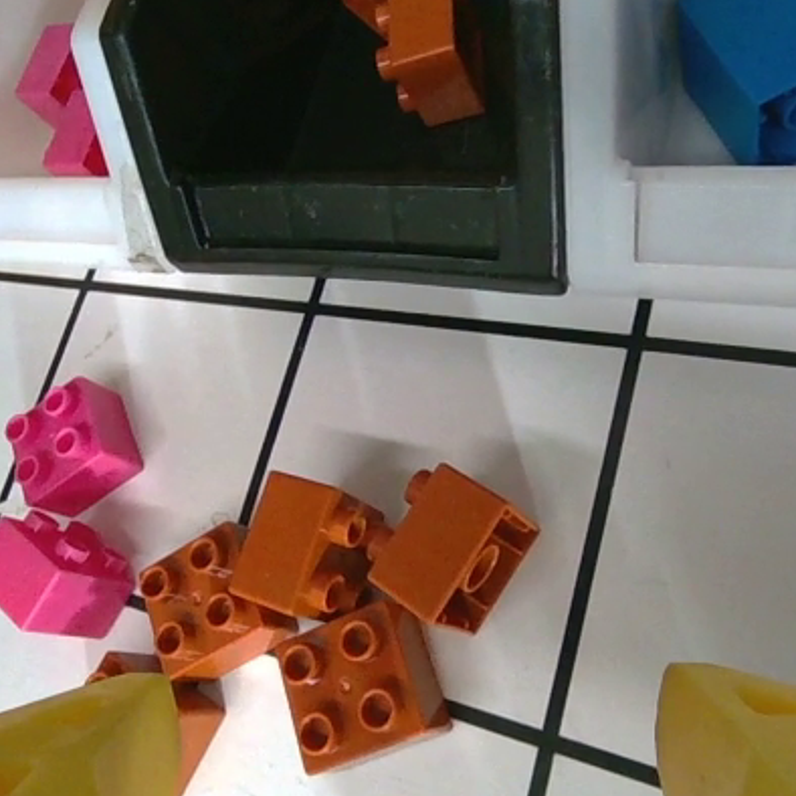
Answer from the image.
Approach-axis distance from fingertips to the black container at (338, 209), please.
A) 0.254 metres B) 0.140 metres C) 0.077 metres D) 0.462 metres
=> B) 0.140 metres
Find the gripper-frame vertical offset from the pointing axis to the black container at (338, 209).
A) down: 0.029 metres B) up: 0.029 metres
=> B) up: 0.029 metres
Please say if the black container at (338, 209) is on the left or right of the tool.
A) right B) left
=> B) left
